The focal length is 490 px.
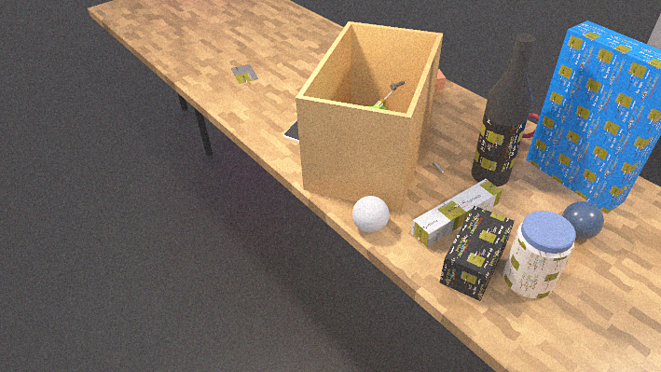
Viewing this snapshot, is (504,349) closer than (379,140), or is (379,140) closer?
(504,349)

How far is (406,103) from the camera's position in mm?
1121

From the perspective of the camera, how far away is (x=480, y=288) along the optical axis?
30.57 inches

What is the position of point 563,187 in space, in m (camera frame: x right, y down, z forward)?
(0.460, 0.003, 0.978)

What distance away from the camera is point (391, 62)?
1.066 meters

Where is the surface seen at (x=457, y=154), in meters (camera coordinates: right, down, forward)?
(0.272, -0.068, 1.059)

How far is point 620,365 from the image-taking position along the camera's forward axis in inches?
28.20

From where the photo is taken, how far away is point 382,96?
113.1 cm

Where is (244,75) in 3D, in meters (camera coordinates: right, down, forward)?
(-0.229, -0.297, 1.315)

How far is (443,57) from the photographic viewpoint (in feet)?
8.506

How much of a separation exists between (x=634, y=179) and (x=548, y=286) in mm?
297

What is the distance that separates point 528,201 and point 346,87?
1.483 feet

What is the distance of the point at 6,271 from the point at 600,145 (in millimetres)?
1783

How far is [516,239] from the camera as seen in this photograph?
758mm

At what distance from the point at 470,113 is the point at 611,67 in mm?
385

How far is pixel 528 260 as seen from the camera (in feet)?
2.441

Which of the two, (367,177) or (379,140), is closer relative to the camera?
(379,140)

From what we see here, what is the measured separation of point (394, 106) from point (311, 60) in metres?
0.344

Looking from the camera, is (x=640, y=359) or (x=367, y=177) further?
(x=367, y=177)

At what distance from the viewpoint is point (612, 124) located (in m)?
0.840

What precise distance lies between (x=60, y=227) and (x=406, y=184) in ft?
4.669
